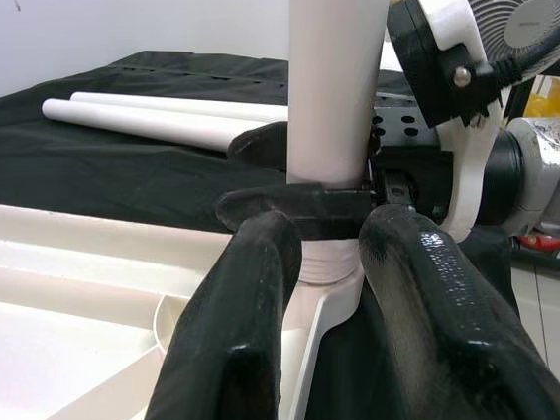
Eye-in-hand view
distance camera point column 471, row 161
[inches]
6.4in
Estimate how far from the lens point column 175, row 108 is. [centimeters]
48.0cm
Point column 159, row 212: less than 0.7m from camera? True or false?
True
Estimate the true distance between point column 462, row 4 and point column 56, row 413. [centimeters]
22.3cm
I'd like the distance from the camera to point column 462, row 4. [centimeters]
13.3cm
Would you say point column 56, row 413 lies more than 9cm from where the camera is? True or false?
True
